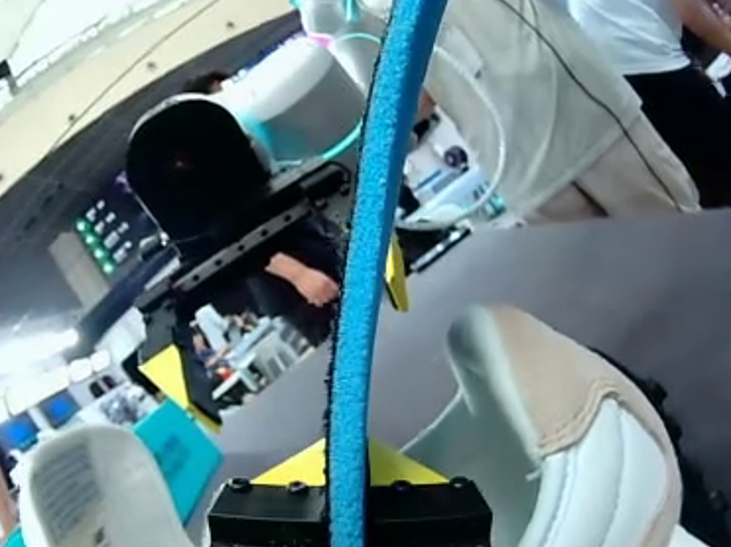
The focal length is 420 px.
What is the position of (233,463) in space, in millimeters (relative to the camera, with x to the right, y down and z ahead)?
(-201, 292, 571)

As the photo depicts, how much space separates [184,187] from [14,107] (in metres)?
6.522

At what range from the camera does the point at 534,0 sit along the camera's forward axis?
0.604 meters

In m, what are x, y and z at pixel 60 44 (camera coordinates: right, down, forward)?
(-4.198, -3.235, 3.972)

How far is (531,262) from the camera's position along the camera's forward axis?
47.4 cm

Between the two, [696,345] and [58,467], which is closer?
[58,467]

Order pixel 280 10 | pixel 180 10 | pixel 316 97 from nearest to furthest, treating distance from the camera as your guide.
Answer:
pixel 316 97, pixel 180 10, pixel 280 10

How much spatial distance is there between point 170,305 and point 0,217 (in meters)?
6.772

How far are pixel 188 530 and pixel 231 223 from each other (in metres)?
0.433

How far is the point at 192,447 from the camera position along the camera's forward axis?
23.37 inches

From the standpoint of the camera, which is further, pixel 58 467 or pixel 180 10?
pixel 180 10

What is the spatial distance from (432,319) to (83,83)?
609.5cm

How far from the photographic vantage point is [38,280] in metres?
5.165

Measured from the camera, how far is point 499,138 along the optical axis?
2.469ft

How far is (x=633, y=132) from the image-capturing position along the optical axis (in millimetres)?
636

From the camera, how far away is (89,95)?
4.393 metres

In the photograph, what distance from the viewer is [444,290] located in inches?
25.35

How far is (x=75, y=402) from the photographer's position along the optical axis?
5125 mm

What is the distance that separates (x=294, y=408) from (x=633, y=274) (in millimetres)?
526

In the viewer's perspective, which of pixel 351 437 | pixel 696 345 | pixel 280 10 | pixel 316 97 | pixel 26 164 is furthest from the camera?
pixel 280 10

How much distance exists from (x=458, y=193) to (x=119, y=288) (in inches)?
229.40

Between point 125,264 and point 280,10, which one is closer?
point 280,10

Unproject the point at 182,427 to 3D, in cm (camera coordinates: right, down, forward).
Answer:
(-30.3, 25.7, 61.2)
